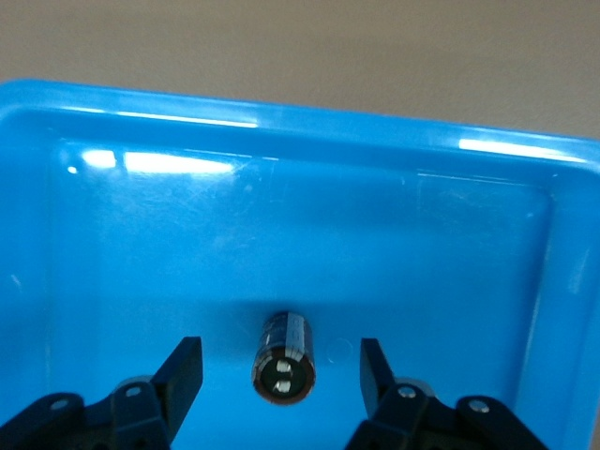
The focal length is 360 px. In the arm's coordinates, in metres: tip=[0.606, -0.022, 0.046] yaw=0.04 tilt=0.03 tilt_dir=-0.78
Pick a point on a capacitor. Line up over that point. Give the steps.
Capacitor: at (282, 359)
Where the gripper would land: (281, 356)
Offset right in the image ~ 0.001 m
Offset up in the image ~ -0.002 m
Image right, in the arm's axes = (cos(yaw), sin(yaw)) = (cos(0.04), sin(0.04)) = (0.999, 0.040)
Image up, in the arm's axes = (-sin(yaw), cos(yaw)) = (-0.040, 0.999)
Move = offset right * image right + offset up * image up = 0.001 * (0.999, 0.040) + (-0.002) * (-0.040, 0.999) = (0.001, -0.002) m
Goal = tip + move = (0.606, -0.022) + (0.001, -0.002) = (0.607, -0.024) m
Distance to move = sqrt(0.001**2 + (-0.002)**2) = 0.002 m
Lined up before the move (within 0.02 m)? 0.002 < 0.02, so yes
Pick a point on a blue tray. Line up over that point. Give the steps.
Blue tray: at (112, 245)
Where the gripper would land: (281, 356)
Offset right in the image ~ -0.097 m
Offset up in the image ~ 0.049 m
Image right, in the arm's axes = (cos(yaw), sin(yaw)) = (cos(0.04), sin(0.04)) = (0.999, 0.040)
Image up, in the arm's axes = (-sin(yaw), cos(yaw)) = (-0.040, 0.999)
Move = offset right * image right + offset up * image up = -0.097 * (0.999, 0.040) + 0.049 * (-0.040, 0.999) = (-0.099, 0.045) m
Goal = tip + move = (0.606, -0.022) + (-0.099, 0.045) = (0.507, 0.023) m
Distance to move = sqrt((-0.099)**2 + 0.045**2) = 0.109 m
Lined up before the move (within 0.02 m)? 0.109 >= 0.02, so no
